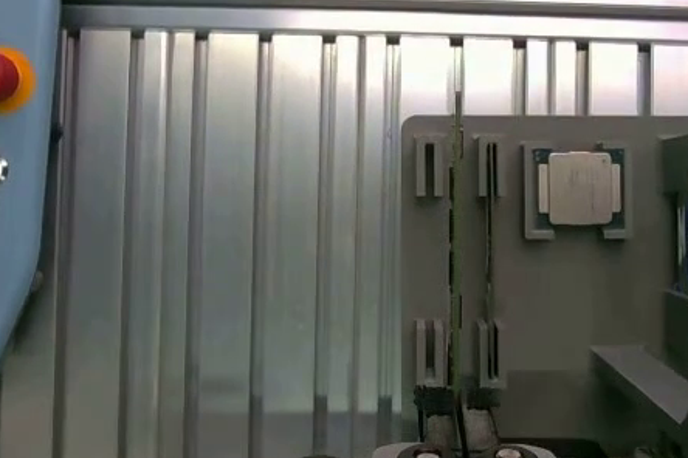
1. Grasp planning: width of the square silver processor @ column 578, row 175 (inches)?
1.5 in
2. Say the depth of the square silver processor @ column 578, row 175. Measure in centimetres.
36.0 cm
